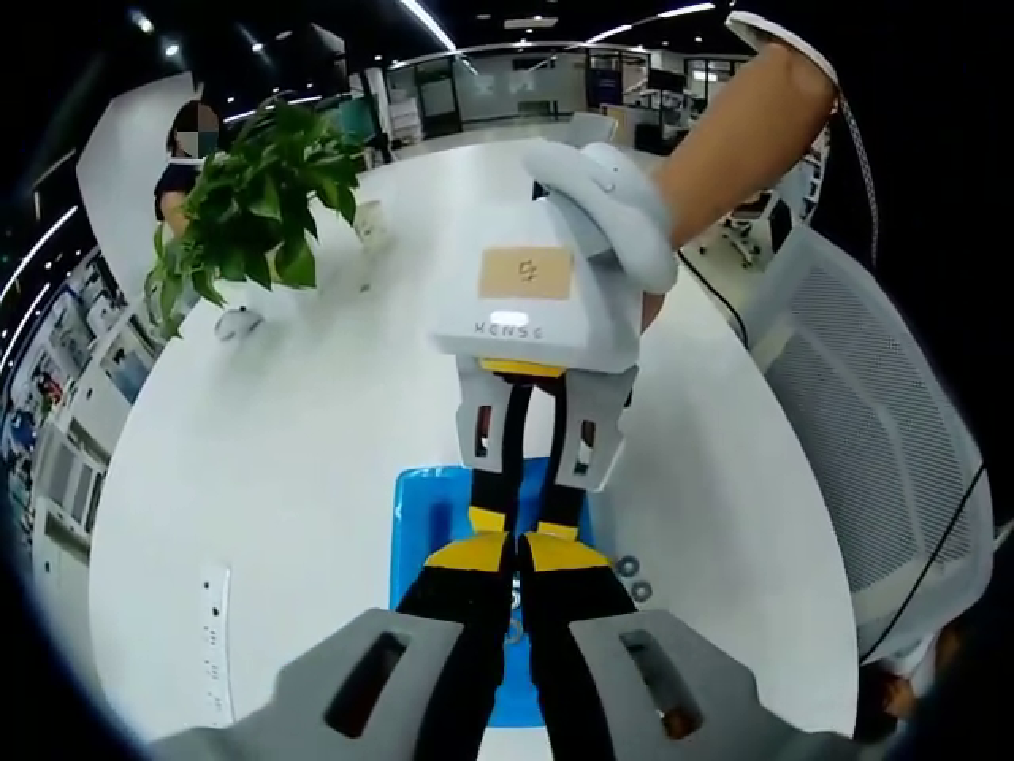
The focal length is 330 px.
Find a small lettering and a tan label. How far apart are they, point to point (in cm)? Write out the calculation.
Small lettering: pixel (510, 332), depth ~ 8.9 cm
Tan label: pixel (526, 273), depth ~ 8.8 cm
Gap across the image ~ 1.7 cm
Depth gap = 8.9 - 8.8 = 0.1 cm
Distance = sqrt(gap across the image**2 + depth gap**2) = sqrt(1.7**2 + 0.1**2) = 1.7 cm
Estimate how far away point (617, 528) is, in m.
0.22
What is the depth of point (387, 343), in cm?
38.0
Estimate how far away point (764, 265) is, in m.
1.65
